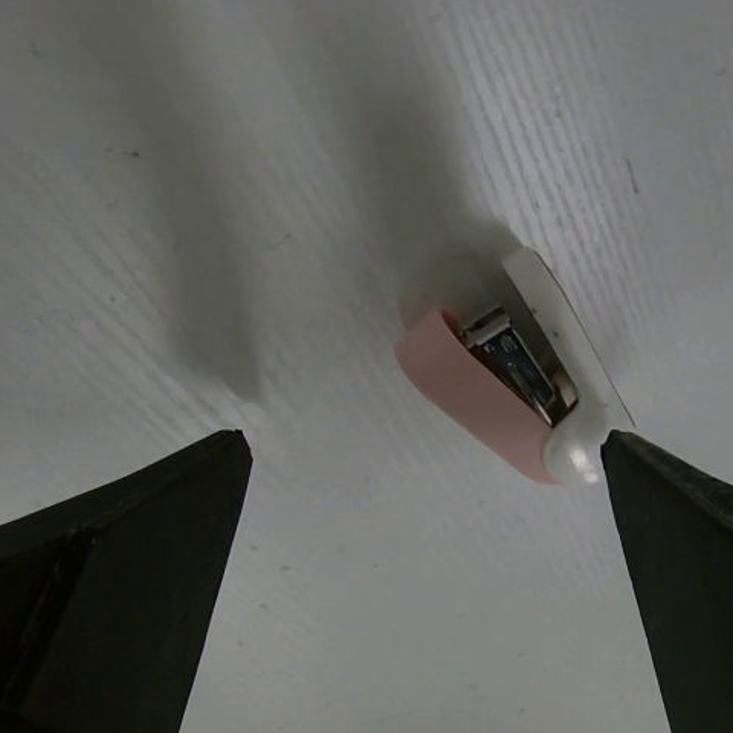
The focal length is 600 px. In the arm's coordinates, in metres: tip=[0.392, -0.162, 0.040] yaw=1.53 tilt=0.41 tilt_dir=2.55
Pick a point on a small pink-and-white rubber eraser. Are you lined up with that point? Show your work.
Small pink-and-white rubber eraser: pixel (483, 394)
Where the gripper would land: (410, 395)
Offset right in the picture ≈ 0.014 m
Offset up in the picture ≈ 0.013 m
Picture right, in the arm's axes = (cos(yaw), sin(yaw)) = (cos(1.53), sin(1.53)) = (0.041, 0.999)
Picture up, in the arm's axes = (-sin(yaw), cos(yaw)) = (-0.999, 0.041)
Move = offset right × picture right + offset up × picture up = 0.014 × (0.041, 0.999) + 0.013 × (-0.999, 0.041) = (-0.012, 0.015) m
Goal = tip + move = (0.392, -0.162) + (-0.012, 0.015) = (0.380, -0.147) m
Distance to move = √((-0.012)² + 0.015²) = 0.019 m
Lined up (within 0.02 m)? 0.019 < 0.02, so yes
